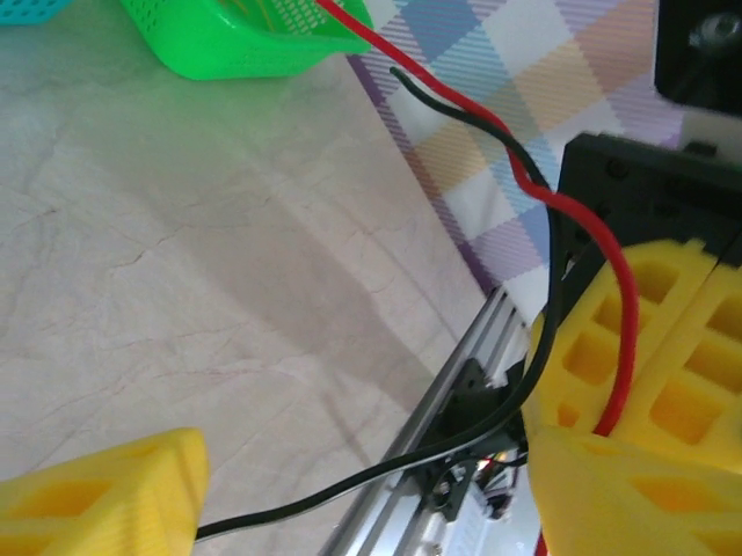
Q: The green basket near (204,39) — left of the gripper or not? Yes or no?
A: Yes.
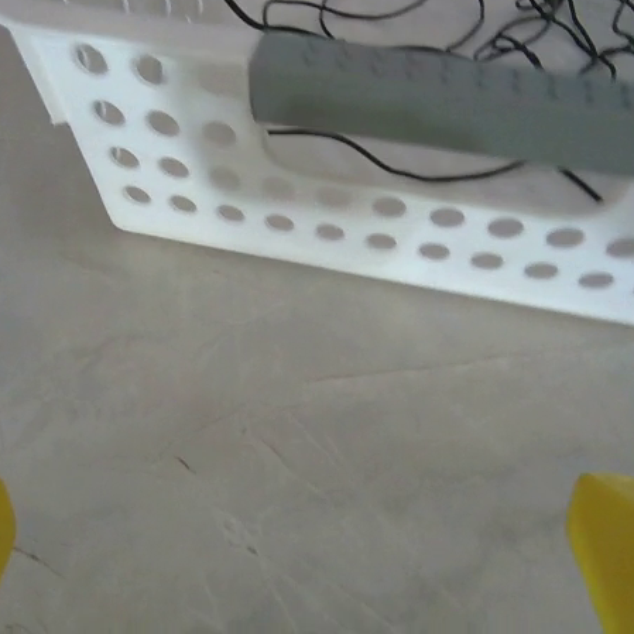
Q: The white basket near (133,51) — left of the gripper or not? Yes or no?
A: Yes.
